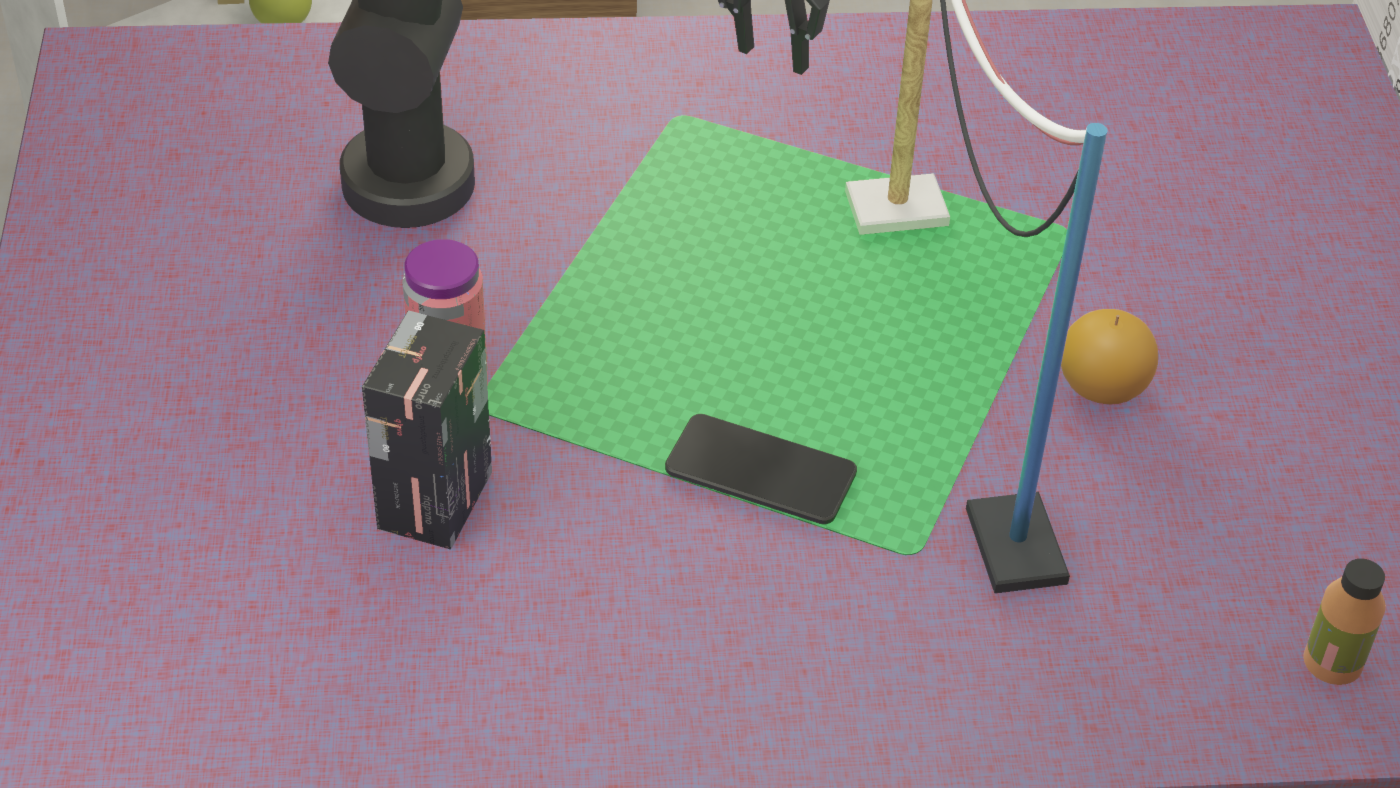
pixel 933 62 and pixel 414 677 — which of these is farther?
pixel 933 62

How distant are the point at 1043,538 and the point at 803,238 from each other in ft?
1.359

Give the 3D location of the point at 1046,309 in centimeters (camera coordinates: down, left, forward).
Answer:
(-7.6, -31.2, 210.6)

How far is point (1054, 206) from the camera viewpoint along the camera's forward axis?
220.4 centimetres

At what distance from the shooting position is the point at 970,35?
1.870 meters

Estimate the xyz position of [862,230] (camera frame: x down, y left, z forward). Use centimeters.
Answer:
(-15.1, -15.0, 216.0)

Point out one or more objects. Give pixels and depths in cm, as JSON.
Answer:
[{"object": "phone", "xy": [761, 468], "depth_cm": 194.9}, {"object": "bottle", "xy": [1346, 624], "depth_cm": 177.1}]

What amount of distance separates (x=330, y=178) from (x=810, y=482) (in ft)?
1.909

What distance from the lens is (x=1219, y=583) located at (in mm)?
1889

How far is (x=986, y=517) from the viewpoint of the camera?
1909mm

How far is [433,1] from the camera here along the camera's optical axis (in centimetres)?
201.7

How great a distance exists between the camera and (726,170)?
2224mm

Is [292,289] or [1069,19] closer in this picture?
[292,289]

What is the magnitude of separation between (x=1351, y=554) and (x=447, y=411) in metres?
0.746

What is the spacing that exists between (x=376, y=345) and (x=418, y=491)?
9.48 inches

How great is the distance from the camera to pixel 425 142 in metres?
2.123

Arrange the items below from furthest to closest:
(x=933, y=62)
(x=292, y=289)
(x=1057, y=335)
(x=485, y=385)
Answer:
(x=933, y=62), (x=292, y=289), (x=485, y=385), (x=1057, y=335)

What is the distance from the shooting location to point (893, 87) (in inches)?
91.39
